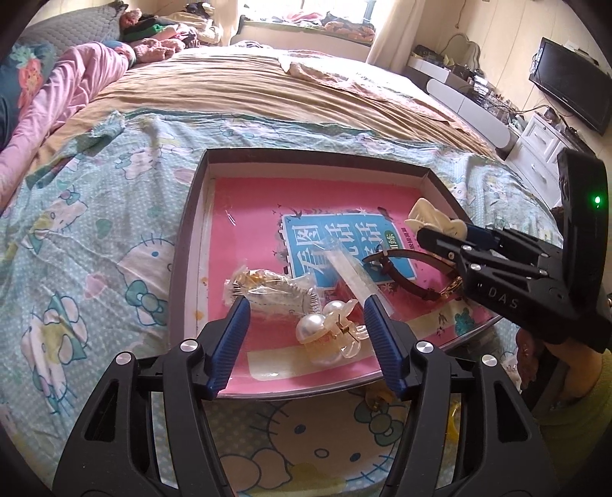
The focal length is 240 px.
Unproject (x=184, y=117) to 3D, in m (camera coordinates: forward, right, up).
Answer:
(0.352, -0.227, 0.238)

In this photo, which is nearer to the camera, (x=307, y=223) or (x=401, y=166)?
(x=307, y=223)

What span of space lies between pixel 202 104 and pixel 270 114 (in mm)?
156

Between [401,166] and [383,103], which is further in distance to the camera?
[383,103]

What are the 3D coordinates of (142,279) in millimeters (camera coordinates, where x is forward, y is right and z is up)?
(155, -131, -28)

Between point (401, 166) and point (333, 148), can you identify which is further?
point (333, 148)

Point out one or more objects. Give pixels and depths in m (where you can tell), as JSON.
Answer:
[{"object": "bagged gold chain", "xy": [268, 289]}, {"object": "Hello Kitty sheet", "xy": [96, 249]}, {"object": "clear plastic sleeve", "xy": [354, 273]}, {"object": "shallow dark box", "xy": [318, 161], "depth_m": 0.262}, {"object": "brown-strap watch", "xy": [402, 273], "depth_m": 0.209}]

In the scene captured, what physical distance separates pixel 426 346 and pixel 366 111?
570mm

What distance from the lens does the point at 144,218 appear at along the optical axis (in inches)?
7.60

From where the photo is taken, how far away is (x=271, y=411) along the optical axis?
122 millimetres

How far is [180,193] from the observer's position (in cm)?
22.0

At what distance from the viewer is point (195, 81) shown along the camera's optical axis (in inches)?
20.11

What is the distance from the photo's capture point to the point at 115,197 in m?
0.208

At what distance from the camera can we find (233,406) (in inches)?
4.66

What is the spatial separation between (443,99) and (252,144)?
6.999 feet

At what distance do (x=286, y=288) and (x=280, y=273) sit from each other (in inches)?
1.23

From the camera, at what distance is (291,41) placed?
1847mm

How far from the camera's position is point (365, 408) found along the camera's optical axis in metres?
0.132
